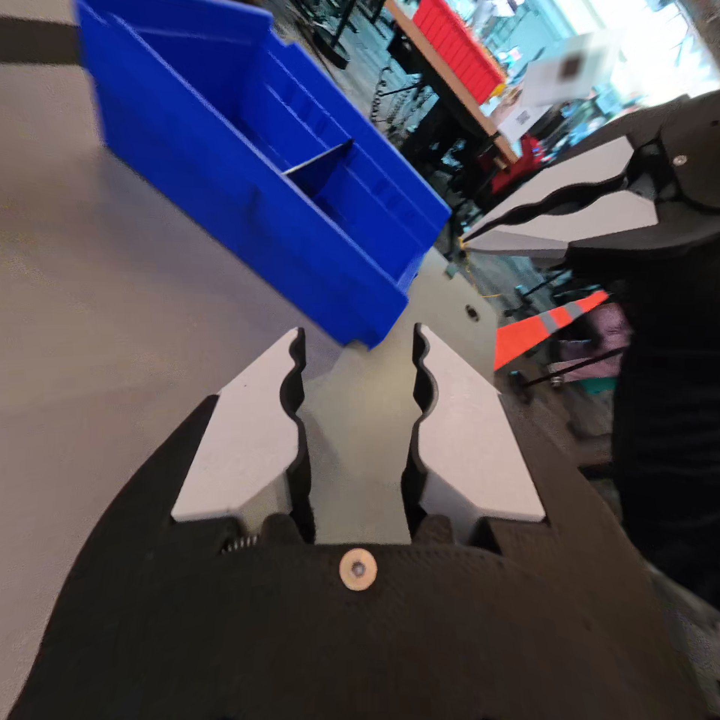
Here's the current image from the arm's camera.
(1) dist the red bin located at (456,50) to the pale table located at (97,311)?
Solution: 157.1 centimetres
(2) Tell me if the red bin located at (456,50) is farther away than the pale table located at (97,311). (yes/no)
Solution: yes
(3) quick q: the point at (151,290) farther from cam than the point at (664,126)? (yes/no)
Solution: yes
